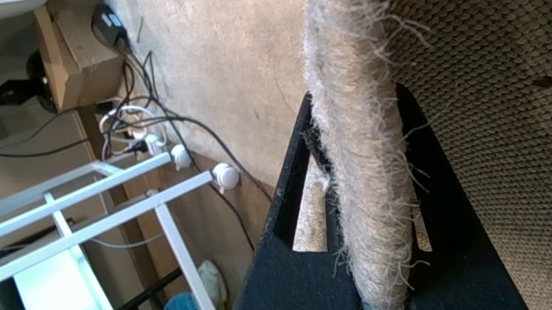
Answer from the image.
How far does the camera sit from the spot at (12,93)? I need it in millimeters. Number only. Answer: 1576
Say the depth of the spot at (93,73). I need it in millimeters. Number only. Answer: 1290
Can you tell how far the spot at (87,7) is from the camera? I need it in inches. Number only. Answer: 50.3
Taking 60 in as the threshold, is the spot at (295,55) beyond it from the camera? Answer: No.
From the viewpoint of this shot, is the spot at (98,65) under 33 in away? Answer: No.
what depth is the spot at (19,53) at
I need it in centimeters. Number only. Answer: 168.6
